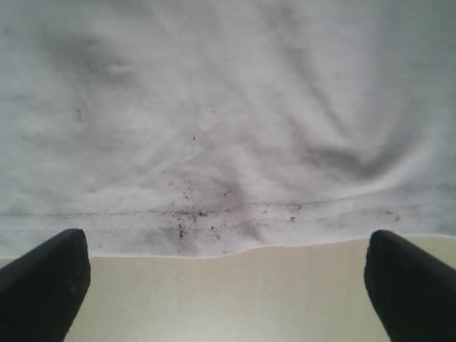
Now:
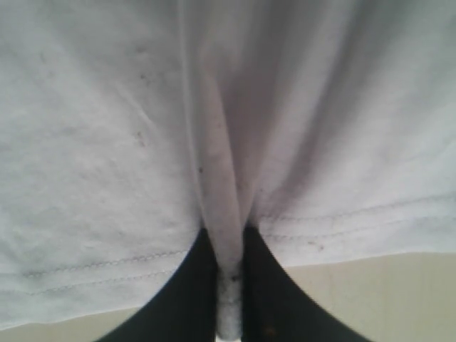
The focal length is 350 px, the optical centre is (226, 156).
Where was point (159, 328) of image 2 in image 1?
on the gripper
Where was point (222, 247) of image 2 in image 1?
moved
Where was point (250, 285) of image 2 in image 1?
on the gripper
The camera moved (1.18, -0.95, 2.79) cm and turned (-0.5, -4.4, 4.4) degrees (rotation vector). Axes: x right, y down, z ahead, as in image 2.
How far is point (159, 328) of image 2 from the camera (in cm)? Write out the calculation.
Same point in image 1: it moves with the camera, so can't triangulate
Depth by eye ≈ 6.4 cm
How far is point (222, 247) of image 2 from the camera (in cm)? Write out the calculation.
Same point in image 1: it moved, so can't triangulate
Depth by eye ≈ 10.1 cm
